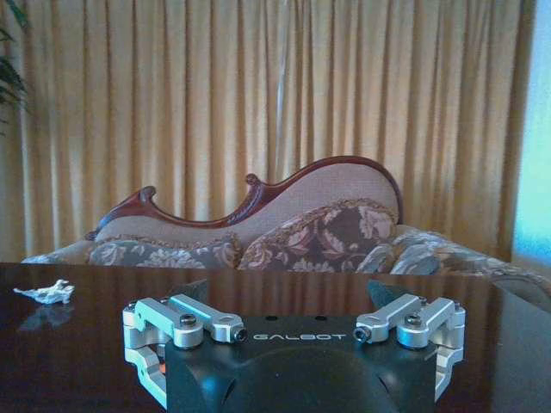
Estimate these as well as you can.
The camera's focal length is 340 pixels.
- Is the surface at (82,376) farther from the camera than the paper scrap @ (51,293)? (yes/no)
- No
